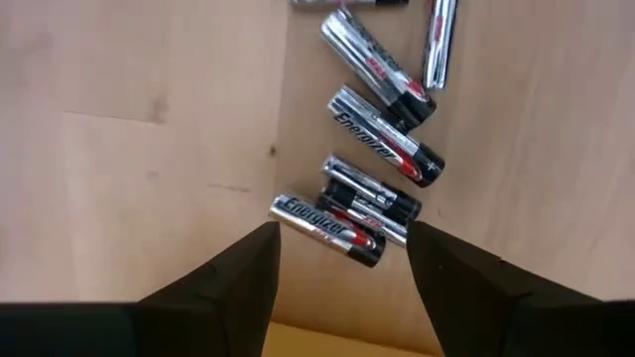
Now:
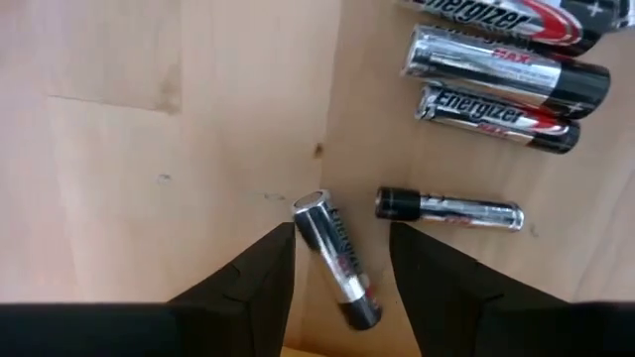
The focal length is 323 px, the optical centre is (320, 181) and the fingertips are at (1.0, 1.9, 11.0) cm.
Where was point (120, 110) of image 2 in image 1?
[119, 122]
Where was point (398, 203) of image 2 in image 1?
[339, 192]
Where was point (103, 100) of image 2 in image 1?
[106, 114]
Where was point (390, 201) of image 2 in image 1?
[333, 191]
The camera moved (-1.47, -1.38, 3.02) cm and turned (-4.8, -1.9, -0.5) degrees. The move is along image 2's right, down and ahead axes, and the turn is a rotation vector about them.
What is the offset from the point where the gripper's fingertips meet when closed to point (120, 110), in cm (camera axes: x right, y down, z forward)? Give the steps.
In image 1: (119, 122)
Lens distortion: small
Without the rotation = (119, 122) rotated by (4.8, 1.9, 0.5) degrees = (131, 93)
Parallax in y = 93 - 110 = -17 px
Pixels from centre = 93 - 181 = -88 px
Depth = (focal length · move down - pixels from centre · move ahead) / parallax = (323 · (-1.38) - (-88) · 3.02) / (-17) = (-445.74 - (-265.76)) / (-17) = -179.98 / (-17) = 10.6 cm
Right of the camera = (x - centre x) · depth / focal length = (120 - 320) · 10.6 / 323 = -6.6 cm
Down from the camera = (y - centre y) · depth / focal length = (110 - 181) · 10.6 / 323 = -2.3 cm
From the fingertips = (right, down, depth) - fingertips = (-6.6, -2.3, 10.6) - (1.0, 1.9, 11.0) = (-7.6, -4.2, -0.4) cm
Would the fingertips close on that exact spot? no
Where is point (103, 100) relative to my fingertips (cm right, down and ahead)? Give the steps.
In image 1: (106, 114)
Lens distortion: small
Without the rotation = (106, 114) rotated by (4.8, 1.9, 0.5) degrees = (117, 85)
Parallax in y = 85 - 100 = -15 px
Pixels from centre = 85 - 181 = -96 px
Depth = (focal length · move down - pixels from centre · move ahead) / parallax = (323 · (-1.38) - (-96) · 3.02) / (-15) = (-445.74 - (-289.92)) / (-15) = -155.82 / (-15) = 10.4 cm
Right of the camera = (x - centre x) · depth / focal length = (103 - 320) · 10.4 / 323 = -7.0 cm
Down from the camera = (y - centre y) · depth / focal length = (100 - 181) · 10.4 / 323 = -2.6 cm
From the fingertips = (right, down, depth) - fingertips = (-7.0, -2.6, 10.4) - (1.0, 1.9, 11.0) = (-8.0, -4.5, -0.6) cm
Would the fingertips close on that exact spot? no
